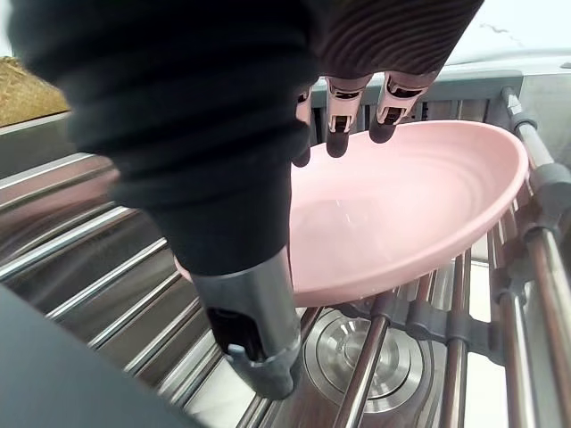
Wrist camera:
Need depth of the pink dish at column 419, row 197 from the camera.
From where the picture was taken, the pink dish at column 419, row 197 is about 184 millimeters away.

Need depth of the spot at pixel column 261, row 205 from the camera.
From where the picture was taken, the spot at pixel column 261, row 205 is about 55 millimeters away.

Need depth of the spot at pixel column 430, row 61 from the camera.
From where the picture was taken, the spot at pixel column 430, row 61 is about 78 millimeters away.

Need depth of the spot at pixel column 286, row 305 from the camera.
From where the picture was taken, the spot at pixel column 286, row 305 is about 70 millimeters away.

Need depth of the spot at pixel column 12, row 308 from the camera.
From where the picture was taken, the spot at pixel column 12, row 308 is about 54 millimeters away.

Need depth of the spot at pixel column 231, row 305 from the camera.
From where the picture was taken, the spot at pixel column 231, row 305 is about 64 millimeters away.

